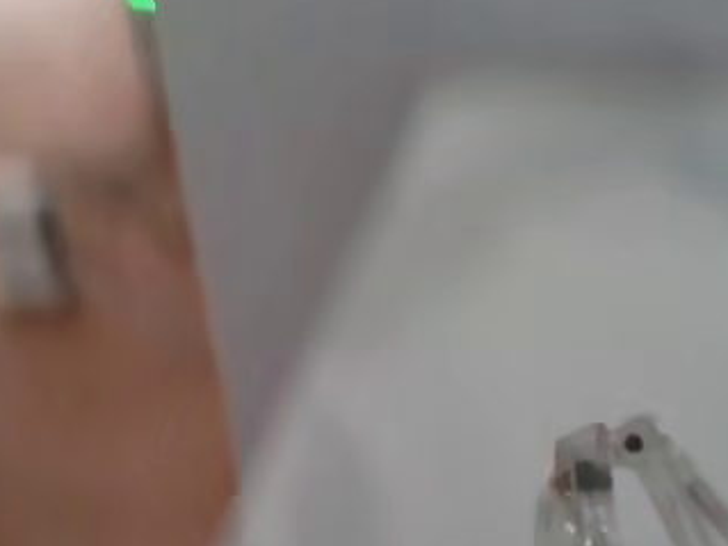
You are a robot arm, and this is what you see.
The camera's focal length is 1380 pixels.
Query: Which is the far one, the surface at <528, 378> or the surface at <231, 336>?
Result: The surface at <231, 336>
Query: Report the depth value at the surface at <195, 115>. Write numbers in words.
Result: Seven hundred twenty-three millimetres
Query: Which has the lower depth value, the surface at <55, 74> or the surface at <500, 348>?
Result: The surface at <500, 348>
Query: the depth at the surface at <42, 464>? Write numbers in words.
Result: One thousand five hundred seven millimetres
Query: In three-dimensional space, how far apart are the surface at <231, 336> and the surface at <500, 348>? Write numbers in words.
Result: Two hundred ninety-three millimetres
